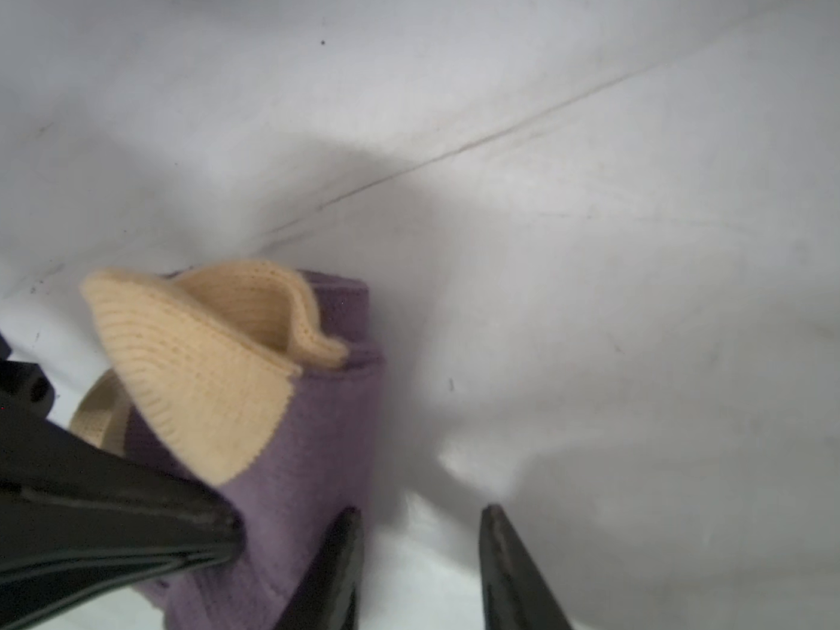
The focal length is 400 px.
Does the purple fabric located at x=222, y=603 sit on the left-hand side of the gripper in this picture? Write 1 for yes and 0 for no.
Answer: 1
